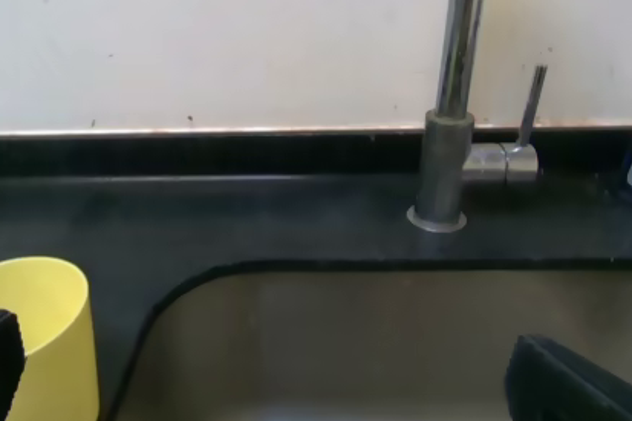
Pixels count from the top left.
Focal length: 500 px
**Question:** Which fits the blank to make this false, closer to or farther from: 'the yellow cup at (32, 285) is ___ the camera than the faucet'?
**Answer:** Farther from.

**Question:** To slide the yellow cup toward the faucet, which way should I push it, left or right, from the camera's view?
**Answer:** Right.

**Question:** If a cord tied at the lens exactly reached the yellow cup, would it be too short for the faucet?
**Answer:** Yes.

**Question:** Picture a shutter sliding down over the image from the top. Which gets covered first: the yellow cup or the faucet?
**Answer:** The faucet.

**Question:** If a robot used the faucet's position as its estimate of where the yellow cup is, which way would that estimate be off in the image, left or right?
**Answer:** Right.

